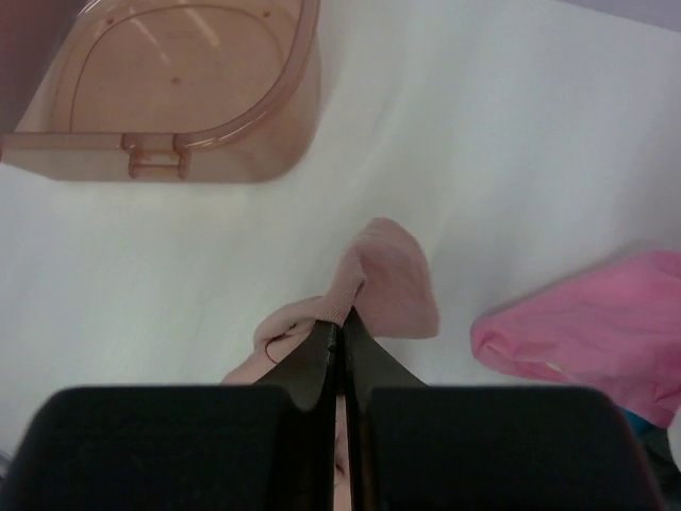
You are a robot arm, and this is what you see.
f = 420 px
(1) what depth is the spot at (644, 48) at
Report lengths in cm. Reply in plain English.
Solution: 43.2 centimetres, roughly.
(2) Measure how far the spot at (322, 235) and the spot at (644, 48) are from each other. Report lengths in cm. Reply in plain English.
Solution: Estimated: 39.0 centimetres.
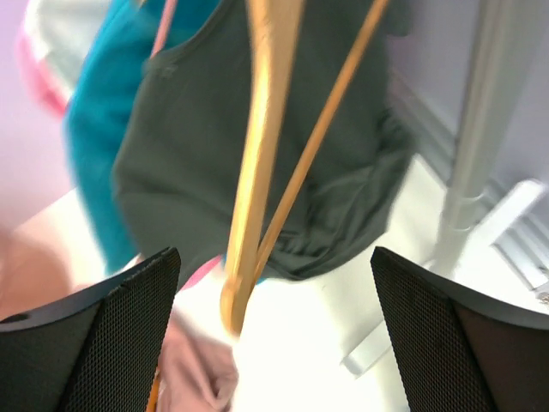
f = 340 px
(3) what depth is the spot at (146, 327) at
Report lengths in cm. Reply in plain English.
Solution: 11.2 centimetres, roughly.
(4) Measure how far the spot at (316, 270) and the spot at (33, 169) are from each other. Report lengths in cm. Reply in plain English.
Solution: Estimated: 67.8 centimetres.
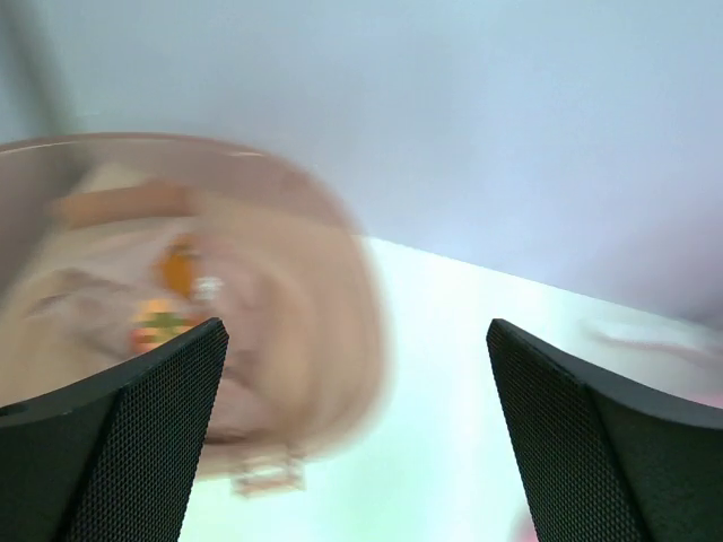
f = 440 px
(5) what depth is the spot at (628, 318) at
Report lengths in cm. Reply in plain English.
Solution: 71.7 centimetres, roughly.
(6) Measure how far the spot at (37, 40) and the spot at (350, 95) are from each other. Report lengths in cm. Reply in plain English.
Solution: Estimated: 31.9 centimetres.
